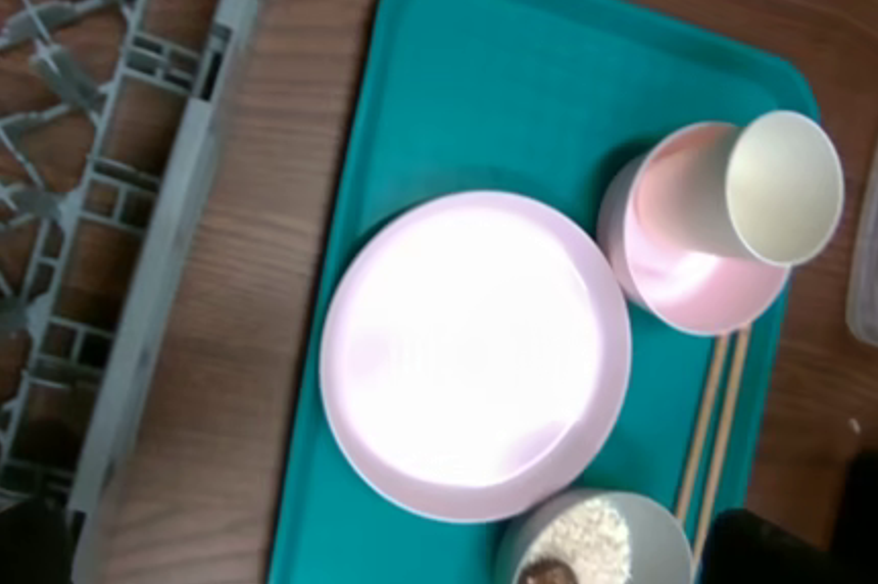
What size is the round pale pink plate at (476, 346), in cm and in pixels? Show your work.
Real size ≈ 18.6 cm
Opposite edges: (474, 192), (474, 521)
Size in the image = 521 − 192 = 329 px
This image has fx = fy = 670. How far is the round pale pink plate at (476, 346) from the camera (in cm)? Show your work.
Distance = focal length × real size ÷ size in the image = 670 × 18.6 ÷ 329 = 37.9 cm
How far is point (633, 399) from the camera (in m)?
0.424
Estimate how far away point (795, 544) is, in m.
0.080
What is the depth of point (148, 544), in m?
0.352
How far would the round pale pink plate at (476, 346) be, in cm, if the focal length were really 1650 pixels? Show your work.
Distance = focal length × real size ÷ size in the image = 1650 × 18.6 ÷ 329 = 93.3 cm
